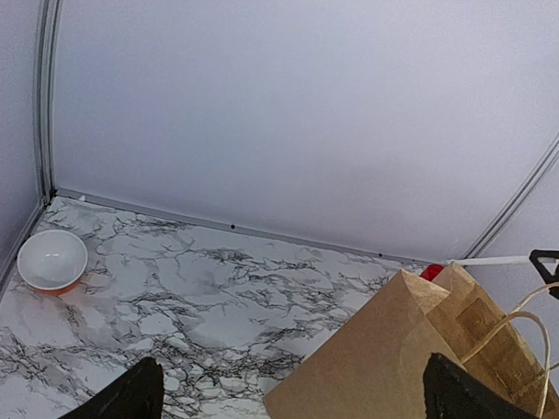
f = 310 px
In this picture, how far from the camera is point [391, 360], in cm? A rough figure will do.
22 centimeters
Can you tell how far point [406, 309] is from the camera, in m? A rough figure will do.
0.22 meters
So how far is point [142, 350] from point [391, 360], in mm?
347 millimeters
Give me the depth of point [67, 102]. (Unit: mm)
467 millimeters
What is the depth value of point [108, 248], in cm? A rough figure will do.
50 centimeters
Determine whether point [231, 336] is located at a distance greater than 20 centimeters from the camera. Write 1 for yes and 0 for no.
1
